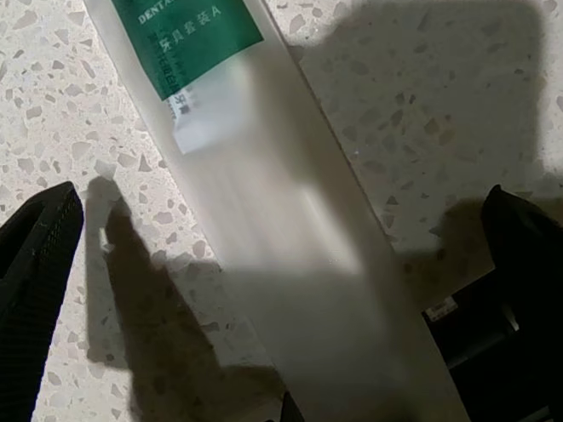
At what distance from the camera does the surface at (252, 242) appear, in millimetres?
The surface at (252, 242) lies at roughly 126 millimetres from the camera.

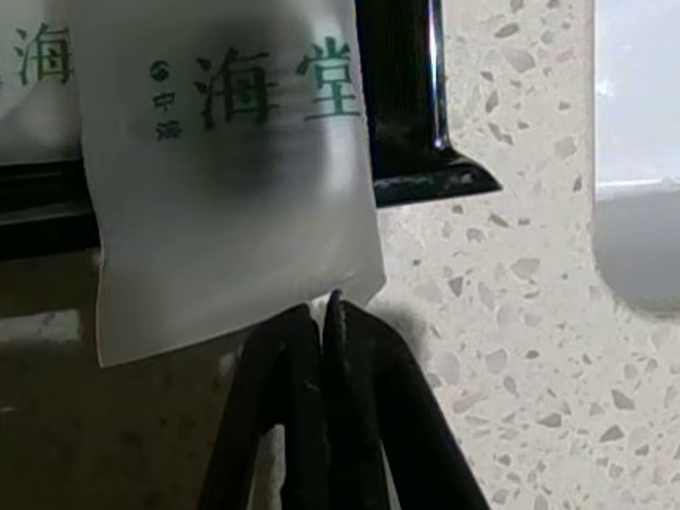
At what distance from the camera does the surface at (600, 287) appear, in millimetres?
The surface at (600, 287) lies at roughly 202 millimetres from the camera.

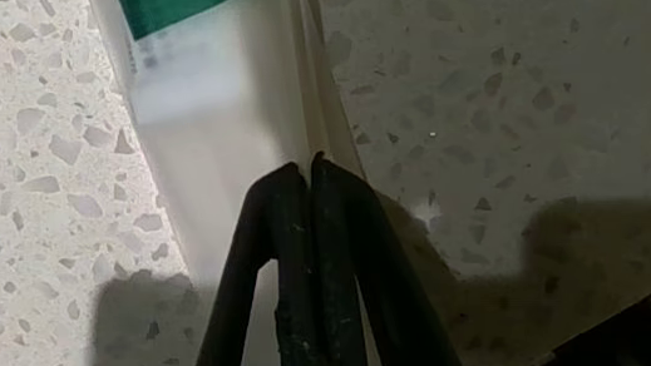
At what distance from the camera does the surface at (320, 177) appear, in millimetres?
The surface at (320, 177) lies at roughly 120 millimetres from the camera.

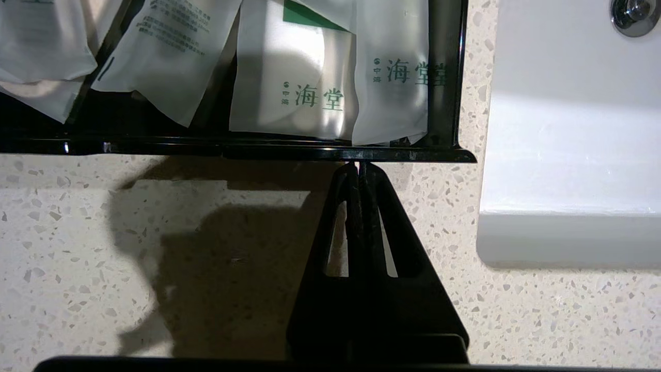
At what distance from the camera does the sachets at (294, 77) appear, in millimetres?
The sachets at (294, 77) lies at roughly 127 millimetres from the camera.

